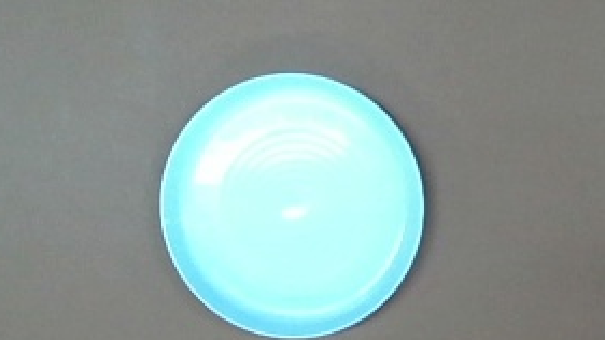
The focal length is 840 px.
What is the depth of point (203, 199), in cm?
59.7
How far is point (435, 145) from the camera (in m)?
0.59
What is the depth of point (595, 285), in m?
0.60
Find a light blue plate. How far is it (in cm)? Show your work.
Location: (293, 192)
Endpoints: (291, 74), (291, 336)
Size in the image = 336 - 74 = 262 px
Physical size ≈ 18.5 cm
Depth = focal length · physical size / size in the image = 840 · 18.5 / 262 = 59.3 cm
